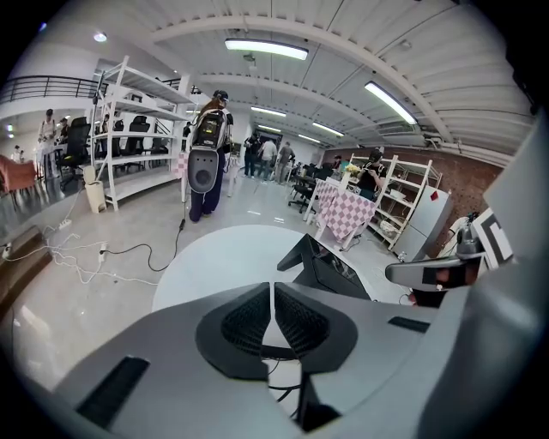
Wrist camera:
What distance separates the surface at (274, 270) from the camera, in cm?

29.8 cm

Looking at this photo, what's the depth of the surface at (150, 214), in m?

1.349 m

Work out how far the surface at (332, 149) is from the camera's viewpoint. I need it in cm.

509.1 cm

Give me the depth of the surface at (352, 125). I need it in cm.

343.8 cm

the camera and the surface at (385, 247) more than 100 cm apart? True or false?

true

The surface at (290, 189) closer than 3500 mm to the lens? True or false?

false

